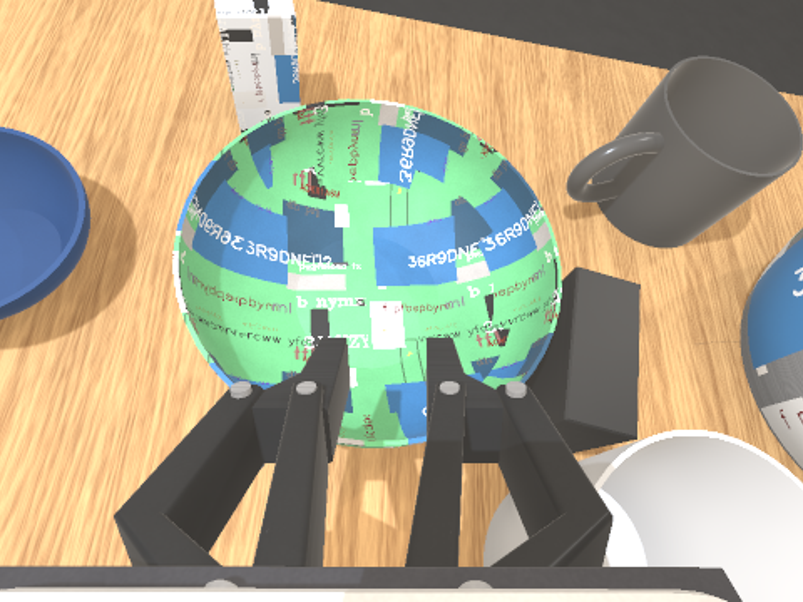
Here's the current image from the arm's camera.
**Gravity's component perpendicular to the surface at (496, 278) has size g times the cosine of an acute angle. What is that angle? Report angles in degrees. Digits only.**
45

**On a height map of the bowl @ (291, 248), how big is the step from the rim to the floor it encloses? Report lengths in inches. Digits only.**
2

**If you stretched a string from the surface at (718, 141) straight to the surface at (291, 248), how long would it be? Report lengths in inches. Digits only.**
10

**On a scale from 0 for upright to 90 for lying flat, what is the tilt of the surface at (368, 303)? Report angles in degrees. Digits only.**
90

